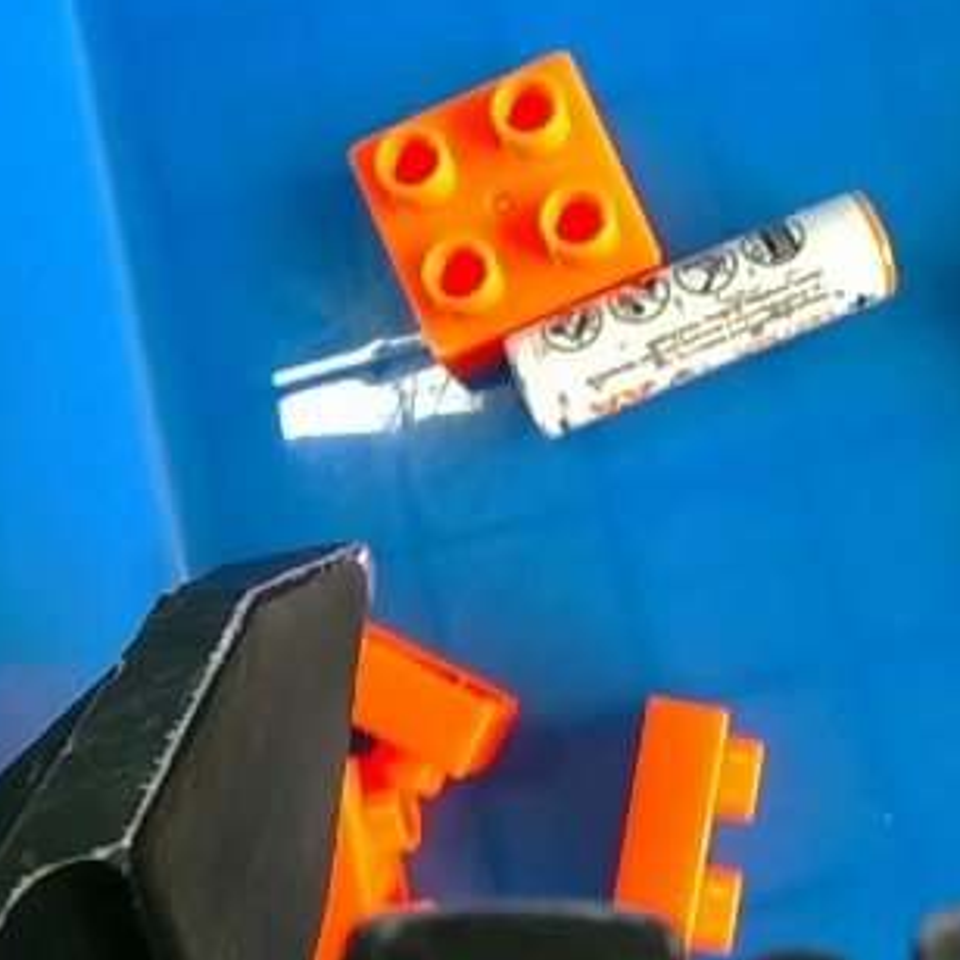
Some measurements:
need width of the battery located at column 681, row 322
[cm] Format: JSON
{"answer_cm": 1.3}

